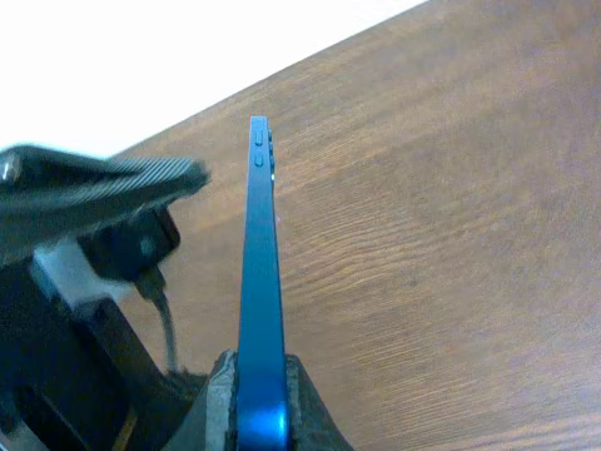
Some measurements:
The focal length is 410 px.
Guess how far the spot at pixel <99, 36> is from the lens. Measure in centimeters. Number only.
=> 35.4
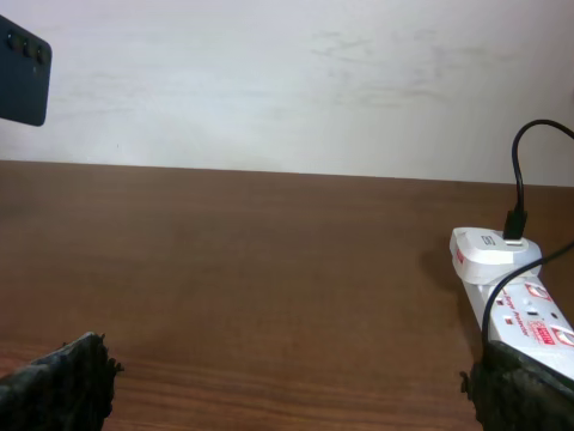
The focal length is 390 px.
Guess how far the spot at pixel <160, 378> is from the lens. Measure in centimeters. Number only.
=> 29.1
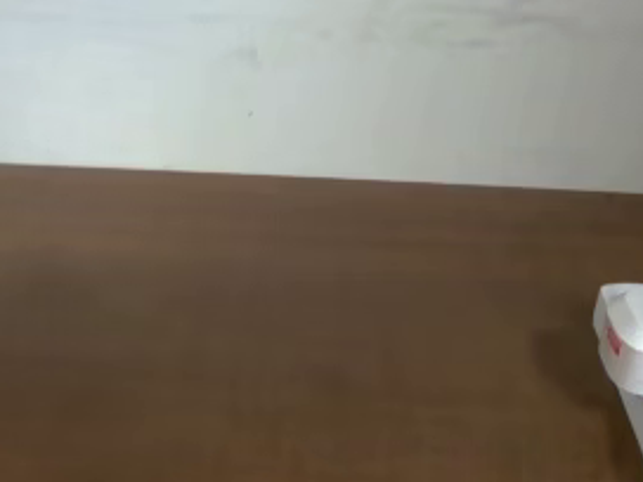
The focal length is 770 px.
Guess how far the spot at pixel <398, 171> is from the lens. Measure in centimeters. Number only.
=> 63.2
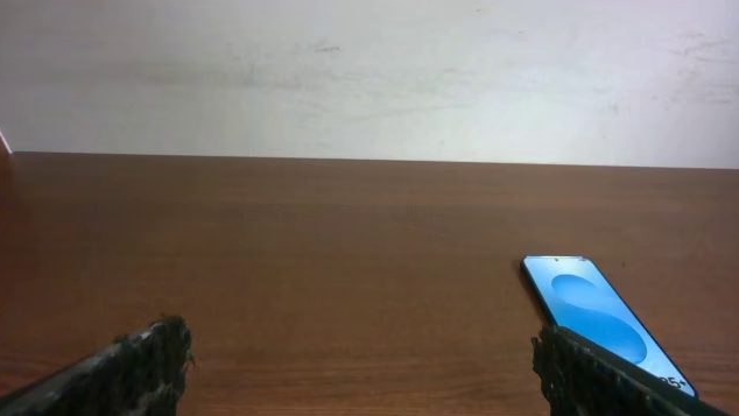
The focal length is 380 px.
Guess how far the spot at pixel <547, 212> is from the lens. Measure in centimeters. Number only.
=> 49.9
